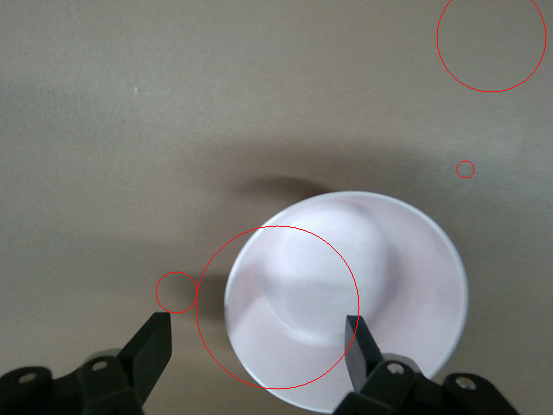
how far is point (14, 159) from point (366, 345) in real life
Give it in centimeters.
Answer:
21.2 centimetres
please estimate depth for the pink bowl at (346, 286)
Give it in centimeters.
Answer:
20.3 centimetres
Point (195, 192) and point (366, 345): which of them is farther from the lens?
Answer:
Point (195, 192)
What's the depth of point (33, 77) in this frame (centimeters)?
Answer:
18.2 centimetres
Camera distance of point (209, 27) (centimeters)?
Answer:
18.0 centimetres
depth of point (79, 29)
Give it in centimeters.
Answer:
17.8 centimetres
